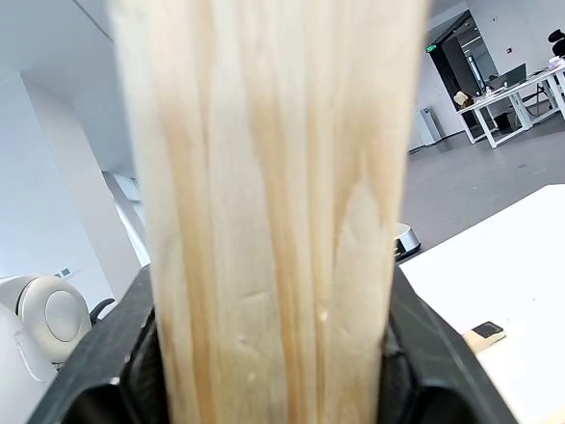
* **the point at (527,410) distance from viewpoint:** 24.4 centimeters
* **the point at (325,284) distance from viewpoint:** 5.4 centimeters
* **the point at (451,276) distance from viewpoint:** 50.9 centimeters
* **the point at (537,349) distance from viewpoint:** 29.7 centimeters
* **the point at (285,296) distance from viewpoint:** 5.4 centimeters
